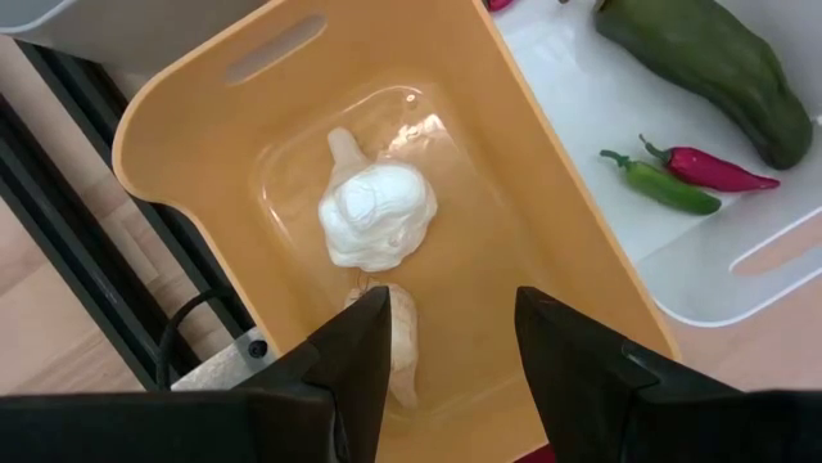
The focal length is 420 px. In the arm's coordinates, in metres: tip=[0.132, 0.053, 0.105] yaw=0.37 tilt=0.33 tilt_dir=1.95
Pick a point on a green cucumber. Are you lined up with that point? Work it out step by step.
Green cucumber: pixel (713, 52)
Spot straight below the gripper: (435, 267)
Error right in the picture ≈ 0.122 m
Error up in the picture ≈ 0.099 m
Picture right, in the arm's axes = (cos(yaw), sin(yaw)) = (cos(0.37), sin(0.37)) = (0.932, 0.362)
Picture up, in the arm's axes = (-sin(yaw), cos(yaw)) = (-0.362, 0.932)
Move = error right · picture right + error up · picture up = 0.122 · (0.932, 0.362) + 0.099 · (-0.362, 0.932) = (0.078, 0.136) m
Target = tip + move = (0.132, 0.053) + (0.078, 0.136) = (0.210, 0.189) m
Distance to move = √(0.078² + 0.136²) = 0.157 m
Lined up (within 0.02 m)? 0.157 ≥ 0.02, so no
